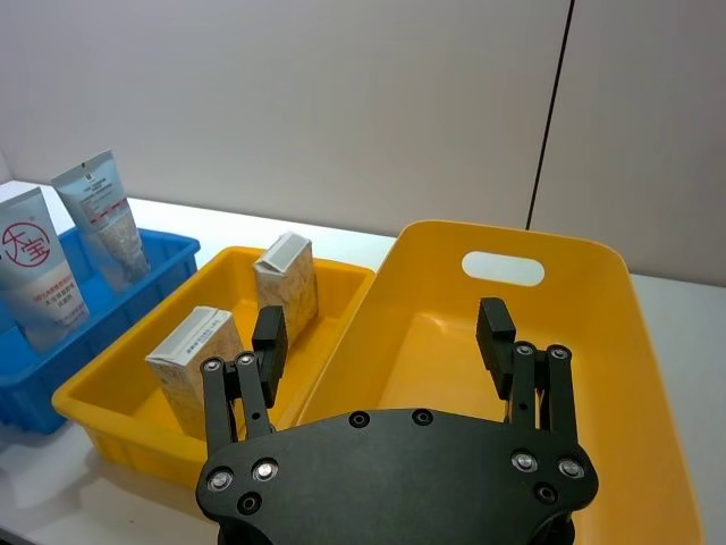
Query: i need the depth for the squeeze tube at column 106, row 216
Result: Looks like 17.8 inches.
Query: Tell me how far into the scene the pale pouch at column 33, row 278 sits, measured from the camera.
Result: That's 14.7 inches.
Query: Say which is nearer to the lens: the spot at column 532, row 263 or the spot at column 408, row 382.
Result: The spot at column 408, row 382 is closer.
Query: Estimate how far the spot at column 682, row 463 lies from the pale pouch at column 33, row 278 in the physical scene.
Result: My estimate is 18.8 inches.
Query: Please determine how far apart the squeeze tube at column 106, row 216 and the spot at column 532, row 263 are.
Result: ~20.7 inches
Query: How far back is the spot at column 682, row 463 relative to the spot at column 542, row 520, as seen by the camera?
Result: About 5.4 inches.
Query: In this picture, how far from the camera is the spot at column 449, row 92?
Result: Estimated at 21.4 inches.
